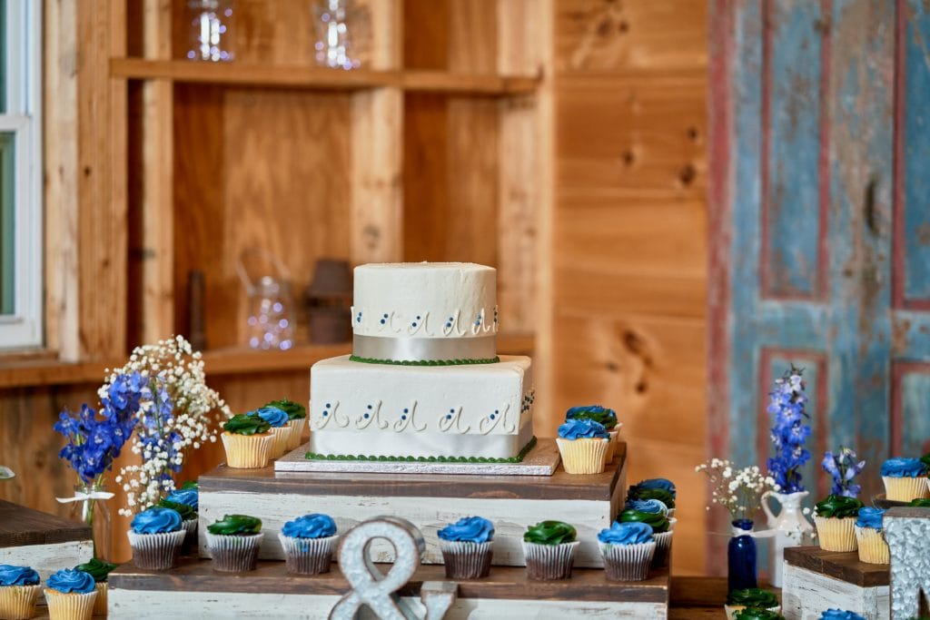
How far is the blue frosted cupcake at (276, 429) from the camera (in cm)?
328.5
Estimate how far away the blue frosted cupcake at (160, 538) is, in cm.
308.0
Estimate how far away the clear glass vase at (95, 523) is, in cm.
349.8
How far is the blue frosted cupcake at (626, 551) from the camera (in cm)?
301.8
